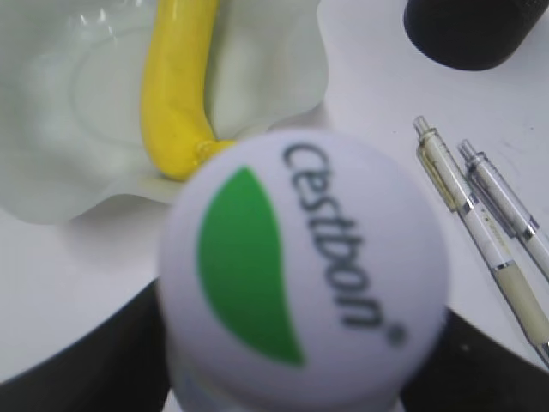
Could the gripper sweep through the whole right half of the photo and hit the yellow banana at <180, 142>?
[A] yes
[B] no
[B] no
Counting sideways only, which of the yellow banana at <180, 142> or the bottle at <467, 34> sits farther from the left side of the frame?
[A] the yellow banana
[B] the bottle
[B] the bottle
Of right or left, which half of the picture contains the bottle at <467, 34>?
[A] left
[B] right
[B] right
